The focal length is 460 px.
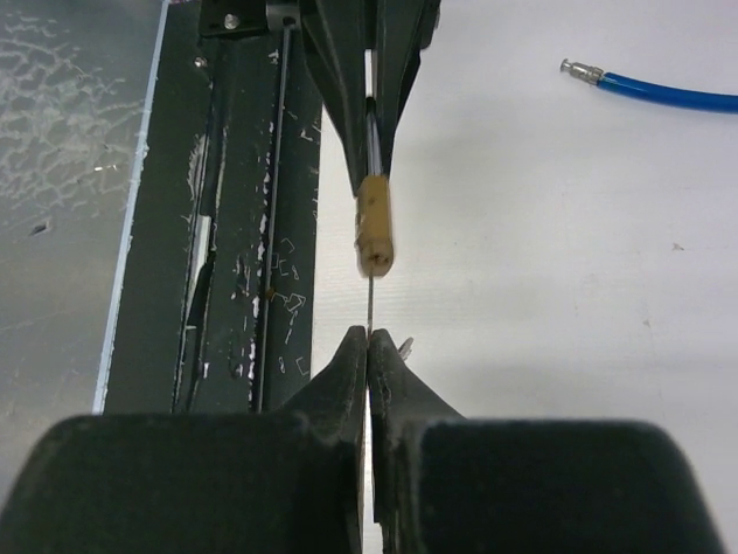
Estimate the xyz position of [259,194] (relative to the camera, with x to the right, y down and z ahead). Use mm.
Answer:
(-92, -69, 387)

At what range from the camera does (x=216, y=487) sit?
3.1cm

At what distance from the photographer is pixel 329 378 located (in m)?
0.100

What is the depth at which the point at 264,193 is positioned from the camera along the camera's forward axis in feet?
1.266

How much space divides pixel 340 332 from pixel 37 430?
251 millimetres

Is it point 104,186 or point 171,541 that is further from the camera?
point 104,186

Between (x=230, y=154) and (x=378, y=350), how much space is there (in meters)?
0.332

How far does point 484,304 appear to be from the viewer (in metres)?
0.331

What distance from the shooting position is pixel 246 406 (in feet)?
1.101

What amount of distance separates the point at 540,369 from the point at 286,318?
0.195 m

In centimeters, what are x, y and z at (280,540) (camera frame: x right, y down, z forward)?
(-0.6, 1.8, 3.2)

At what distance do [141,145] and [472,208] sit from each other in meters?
0.301

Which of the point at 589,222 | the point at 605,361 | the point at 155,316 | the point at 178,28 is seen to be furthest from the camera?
the point at 178,28

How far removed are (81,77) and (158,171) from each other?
151 mm

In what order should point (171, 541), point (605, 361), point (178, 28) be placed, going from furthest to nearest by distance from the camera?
point (178, 28), point (605, 361), point (171, 541)

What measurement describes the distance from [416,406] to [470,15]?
1.380ft

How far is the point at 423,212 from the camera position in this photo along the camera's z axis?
0.360m

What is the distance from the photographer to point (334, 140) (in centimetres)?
39.2

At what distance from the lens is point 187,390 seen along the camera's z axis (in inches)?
13.56

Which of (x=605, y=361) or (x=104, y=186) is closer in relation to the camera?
(x=605, y=361)

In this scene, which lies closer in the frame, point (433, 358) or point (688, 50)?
point (433, 358)

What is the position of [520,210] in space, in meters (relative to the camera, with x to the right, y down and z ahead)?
(0.115, -0.050, 0.348)

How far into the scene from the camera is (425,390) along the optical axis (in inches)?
3.61
